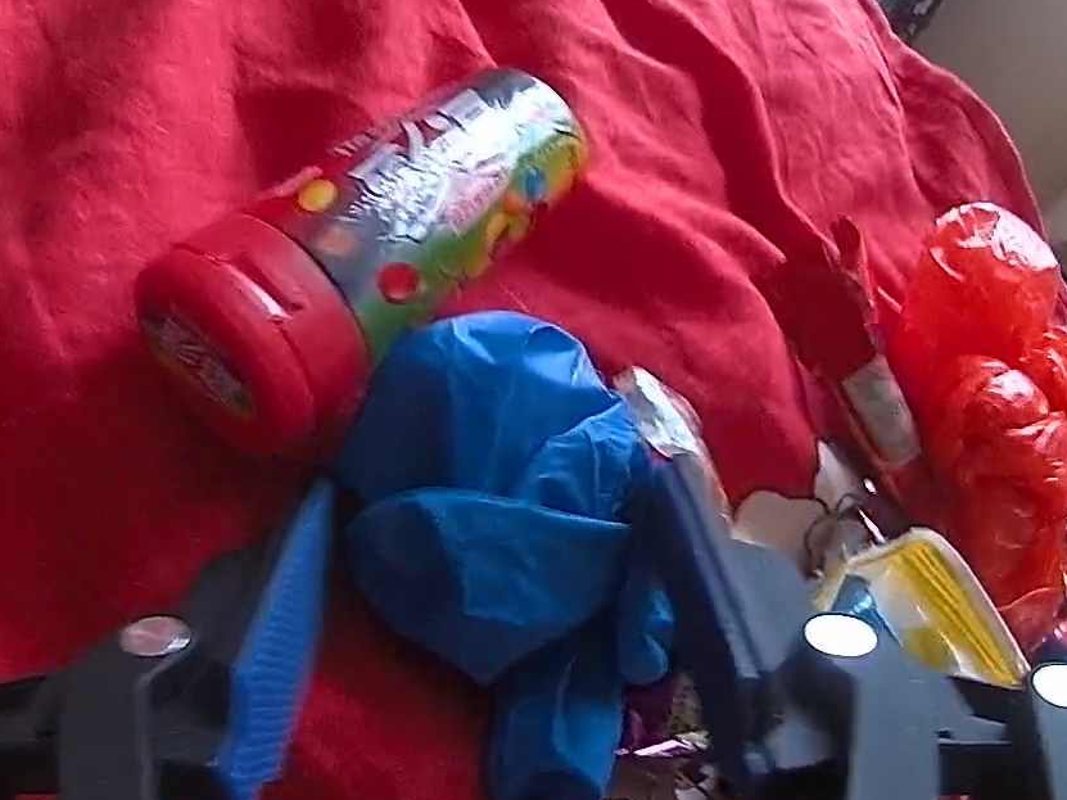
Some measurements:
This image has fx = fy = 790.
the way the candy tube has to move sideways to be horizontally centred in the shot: right.
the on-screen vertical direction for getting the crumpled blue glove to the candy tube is up
